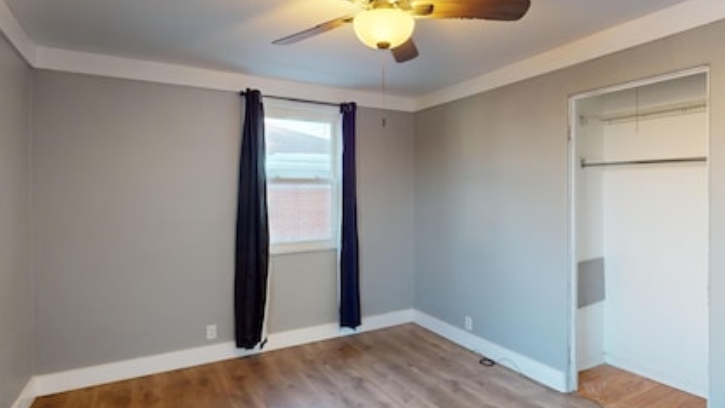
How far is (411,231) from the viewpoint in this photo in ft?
15.7

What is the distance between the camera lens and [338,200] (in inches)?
172

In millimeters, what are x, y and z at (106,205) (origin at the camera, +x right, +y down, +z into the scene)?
(-1942, 24, 3328)

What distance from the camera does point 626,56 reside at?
9.03 feet

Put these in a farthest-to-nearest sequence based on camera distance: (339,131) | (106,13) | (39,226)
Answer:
(339,131), (39,226), (106,13)

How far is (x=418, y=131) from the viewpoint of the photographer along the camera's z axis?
4.75 m

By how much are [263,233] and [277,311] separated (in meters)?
0.78

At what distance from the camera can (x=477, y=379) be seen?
330 cm

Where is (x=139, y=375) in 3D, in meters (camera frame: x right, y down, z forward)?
(-1.76, 1.37, 3.38)

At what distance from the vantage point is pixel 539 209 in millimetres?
3312

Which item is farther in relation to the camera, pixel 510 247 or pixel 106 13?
pixel 510 247

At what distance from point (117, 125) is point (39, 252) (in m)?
1.08

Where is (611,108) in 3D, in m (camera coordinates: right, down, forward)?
(2.02, -0.76, 3.57)

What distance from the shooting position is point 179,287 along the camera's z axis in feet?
11.7

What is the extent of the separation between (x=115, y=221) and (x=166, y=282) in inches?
23.9

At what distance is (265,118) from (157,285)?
170 cm

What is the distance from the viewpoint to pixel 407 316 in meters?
4.74

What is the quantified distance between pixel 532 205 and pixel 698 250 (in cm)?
117

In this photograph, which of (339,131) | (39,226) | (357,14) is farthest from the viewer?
(339,131)

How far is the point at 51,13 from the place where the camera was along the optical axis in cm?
261

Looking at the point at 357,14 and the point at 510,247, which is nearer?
the point at 357,14

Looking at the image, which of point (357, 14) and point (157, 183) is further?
point (157, 183)

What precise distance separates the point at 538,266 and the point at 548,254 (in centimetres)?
14
